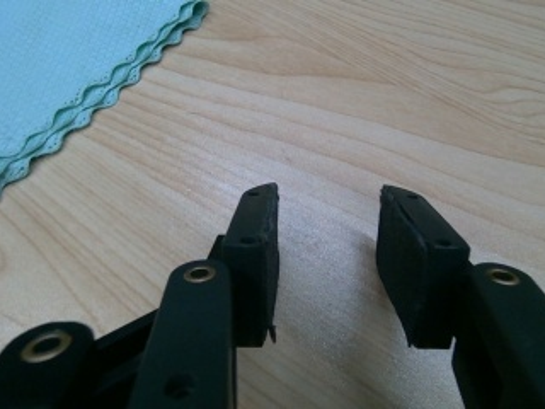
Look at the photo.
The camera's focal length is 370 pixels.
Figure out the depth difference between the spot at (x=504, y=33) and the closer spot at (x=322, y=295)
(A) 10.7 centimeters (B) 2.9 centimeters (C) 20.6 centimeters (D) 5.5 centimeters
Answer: (D)
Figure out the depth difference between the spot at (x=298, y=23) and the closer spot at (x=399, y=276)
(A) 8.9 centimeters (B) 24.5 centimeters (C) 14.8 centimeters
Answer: (A)
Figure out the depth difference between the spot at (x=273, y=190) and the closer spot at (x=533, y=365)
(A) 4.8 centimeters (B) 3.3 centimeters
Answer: (A)
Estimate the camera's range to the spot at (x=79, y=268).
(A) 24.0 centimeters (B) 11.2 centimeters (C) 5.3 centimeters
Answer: (B)
